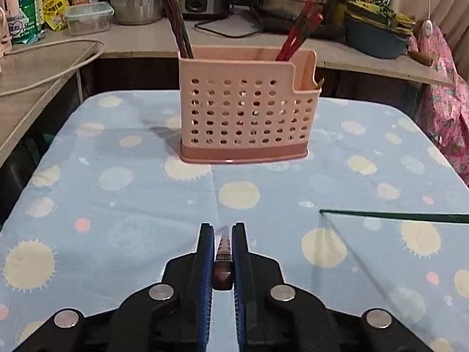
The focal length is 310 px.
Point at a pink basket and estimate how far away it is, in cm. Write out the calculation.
Pixel: (248, 106)
Endpoints: (180, 104), (317, 104)
Size in the image = 317 − 180 = 137 px
Real size ≈ 18.3 cm
Depth = focal length × real size / size in the image = 310 × 18.3 / 137 = 41.4 cm
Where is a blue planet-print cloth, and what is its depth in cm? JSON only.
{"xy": [110, 205], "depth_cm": 35.1}
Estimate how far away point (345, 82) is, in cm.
90.8
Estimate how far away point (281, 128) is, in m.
0.418
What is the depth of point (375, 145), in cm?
49.2
